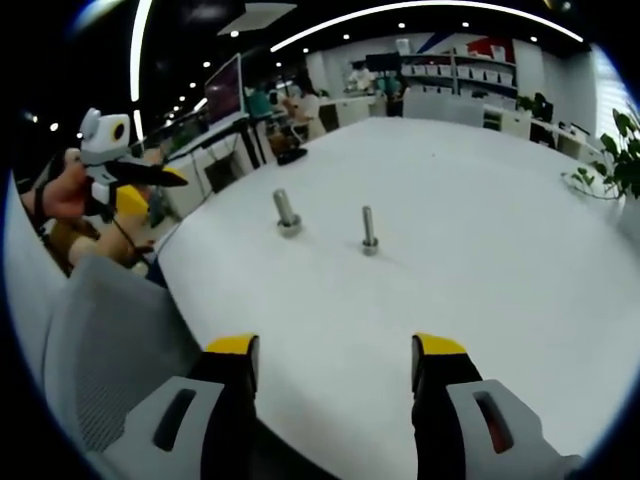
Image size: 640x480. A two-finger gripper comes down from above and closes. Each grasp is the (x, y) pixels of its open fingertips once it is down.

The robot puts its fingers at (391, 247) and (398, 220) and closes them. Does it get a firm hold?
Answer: No

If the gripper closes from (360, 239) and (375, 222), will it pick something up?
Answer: Yes

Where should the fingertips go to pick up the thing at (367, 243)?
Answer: [[349, 229], [388, 232]]

